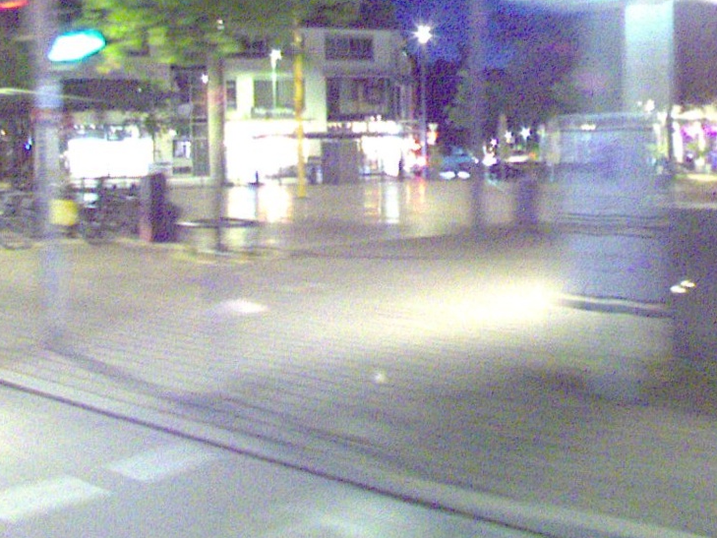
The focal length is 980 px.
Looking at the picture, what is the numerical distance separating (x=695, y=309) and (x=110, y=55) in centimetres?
6190

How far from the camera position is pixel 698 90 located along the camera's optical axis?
43.9m

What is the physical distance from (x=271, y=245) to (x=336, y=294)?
5.70 m

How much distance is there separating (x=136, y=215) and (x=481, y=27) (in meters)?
6.95

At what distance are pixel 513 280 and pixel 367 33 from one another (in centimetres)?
6253

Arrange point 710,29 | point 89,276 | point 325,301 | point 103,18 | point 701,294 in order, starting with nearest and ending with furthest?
point 701,294 → point 325,301 → point 89,276 → point 710,29 → point 103,18

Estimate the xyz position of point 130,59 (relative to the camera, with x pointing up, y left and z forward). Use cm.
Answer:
(1350, 1512, 6405)

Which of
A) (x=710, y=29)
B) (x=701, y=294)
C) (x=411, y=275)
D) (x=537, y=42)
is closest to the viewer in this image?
(x=701, y=294)

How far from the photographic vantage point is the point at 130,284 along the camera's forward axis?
38.6ft

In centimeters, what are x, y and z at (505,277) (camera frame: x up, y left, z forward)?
(-9, -173, 1162)

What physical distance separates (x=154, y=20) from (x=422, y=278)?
478cm

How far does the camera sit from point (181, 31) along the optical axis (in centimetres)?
1304

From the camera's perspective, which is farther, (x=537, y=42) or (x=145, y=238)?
(x=537, y=42)

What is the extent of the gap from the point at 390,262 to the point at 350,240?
11.2ft

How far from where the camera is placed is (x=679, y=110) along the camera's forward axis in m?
45.3

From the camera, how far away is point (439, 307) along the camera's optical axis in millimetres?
9558

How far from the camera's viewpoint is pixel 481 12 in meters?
17.1

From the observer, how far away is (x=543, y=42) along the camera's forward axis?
56.4 meters

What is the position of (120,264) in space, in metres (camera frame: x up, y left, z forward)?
(0.08, 3.34, 13.89)

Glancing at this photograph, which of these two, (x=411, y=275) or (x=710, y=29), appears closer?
(x=411, y=275)

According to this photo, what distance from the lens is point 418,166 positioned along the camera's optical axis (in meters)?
61.5

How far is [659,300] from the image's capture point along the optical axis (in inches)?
247

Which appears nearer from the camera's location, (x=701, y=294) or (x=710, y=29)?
(x=701, y=294)
